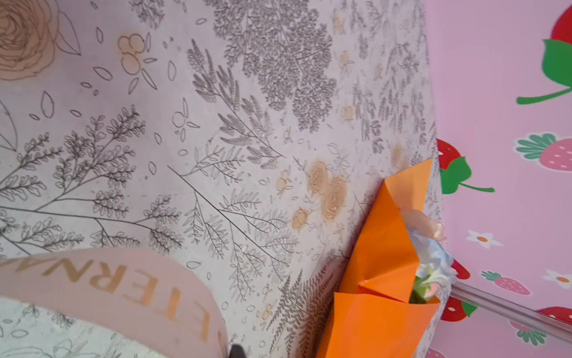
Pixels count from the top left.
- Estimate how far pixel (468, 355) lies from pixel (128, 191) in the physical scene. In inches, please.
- about 39.6 inches
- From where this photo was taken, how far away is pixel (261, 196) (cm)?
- about 23.3 centimeters
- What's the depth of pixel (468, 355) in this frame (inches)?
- about 34.9 inches
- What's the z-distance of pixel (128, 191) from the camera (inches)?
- about 5.9 inches
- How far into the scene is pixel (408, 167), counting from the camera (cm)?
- about 46.7 centimeters
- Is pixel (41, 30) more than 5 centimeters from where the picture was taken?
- yes
